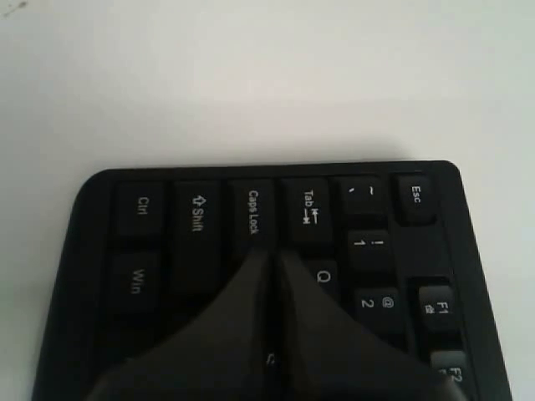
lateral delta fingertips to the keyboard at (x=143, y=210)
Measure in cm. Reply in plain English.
The side offset from the fingertips to the keyboard at (x=143, y=210) works out to 4.2 centimeters left.
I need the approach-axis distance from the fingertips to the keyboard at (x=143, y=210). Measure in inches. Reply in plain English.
In the pointing direction, the distance still to close between the jaws and the keyboard at (x=143, y=210) is 1.0 inches.
